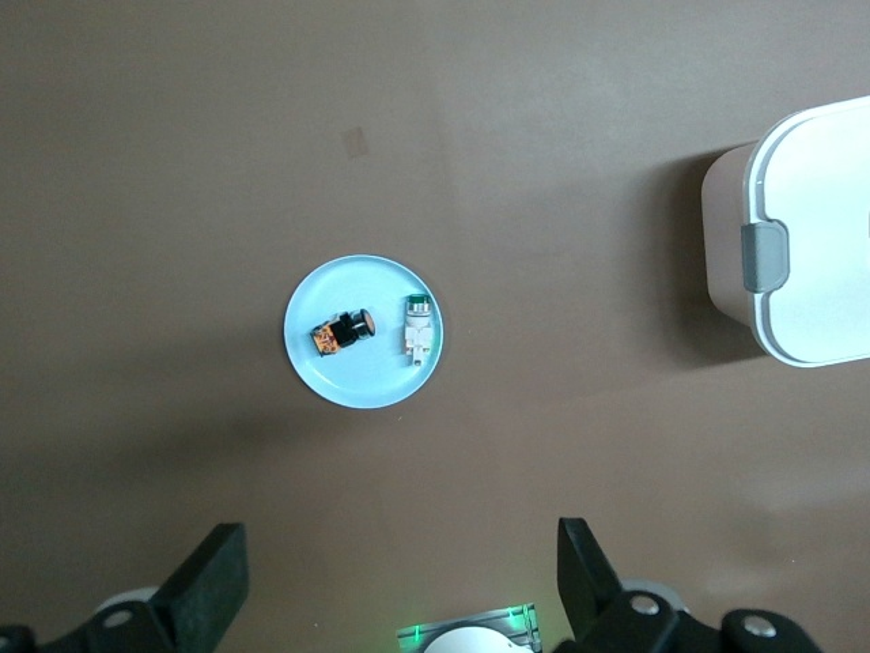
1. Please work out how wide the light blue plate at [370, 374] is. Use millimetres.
My estimate is 185mm.
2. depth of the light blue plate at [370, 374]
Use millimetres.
Looks like 641mm.
